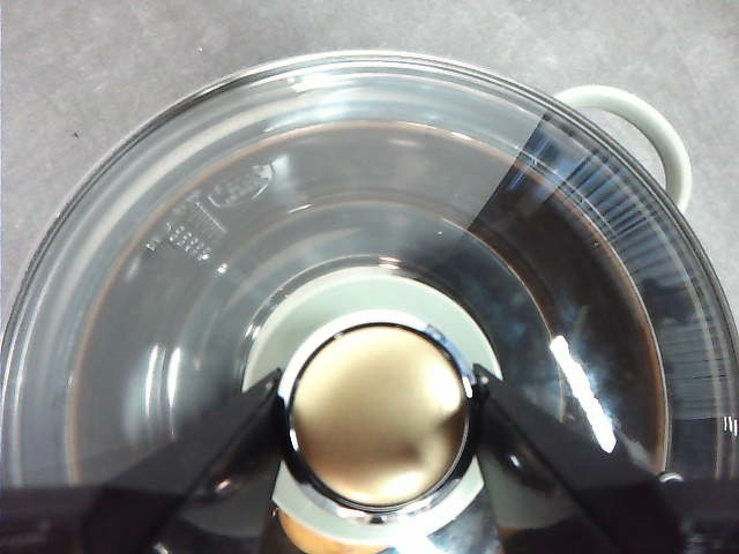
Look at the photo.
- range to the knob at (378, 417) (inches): 5
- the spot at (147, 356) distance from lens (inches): 8
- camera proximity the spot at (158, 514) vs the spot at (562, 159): spot at (158, 514)
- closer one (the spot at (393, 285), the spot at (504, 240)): spot at (393, 285)
